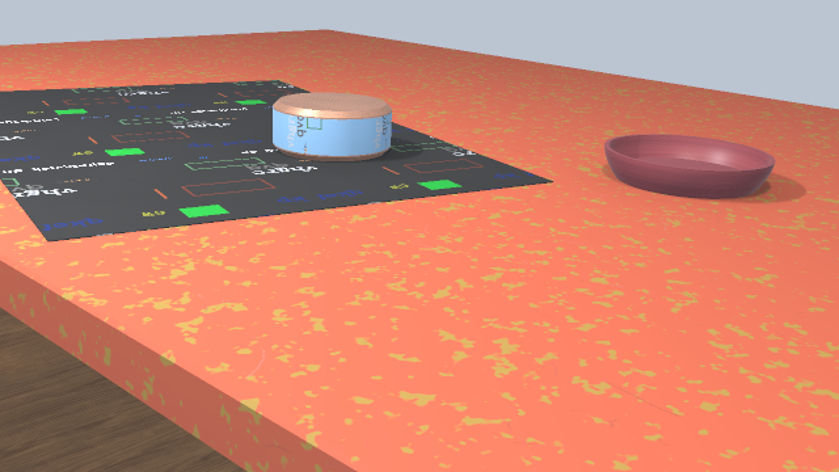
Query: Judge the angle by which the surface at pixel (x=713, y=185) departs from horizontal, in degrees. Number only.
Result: 65
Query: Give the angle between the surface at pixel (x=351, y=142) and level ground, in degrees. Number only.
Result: 90
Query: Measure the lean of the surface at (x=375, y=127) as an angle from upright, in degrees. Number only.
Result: 0
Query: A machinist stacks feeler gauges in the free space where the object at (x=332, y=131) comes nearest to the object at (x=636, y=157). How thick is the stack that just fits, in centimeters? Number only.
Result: 15
